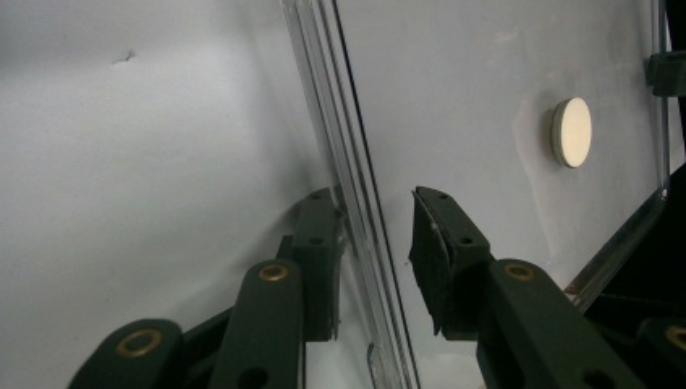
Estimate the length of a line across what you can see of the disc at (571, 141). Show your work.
Actual span ≈ 3.7 cm
Edges: (571, 99), (571, 167)
Span in the image = 167 − 99 = 68 px
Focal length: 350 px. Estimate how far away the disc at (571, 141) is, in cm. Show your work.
Depth = focal length × actual span ÷ span in the image = 350 × 3.7 ÷ 68 = 19.0 cm
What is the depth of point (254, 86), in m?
0.095
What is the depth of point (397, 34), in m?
0.121
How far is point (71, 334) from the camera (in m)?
0.073
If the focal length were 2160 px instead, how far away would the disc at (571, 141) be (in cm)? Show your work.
Depth = focal length × actual span ÷ span in the image = 2160 × 3.7 ÷ 68 = 117.5 cm
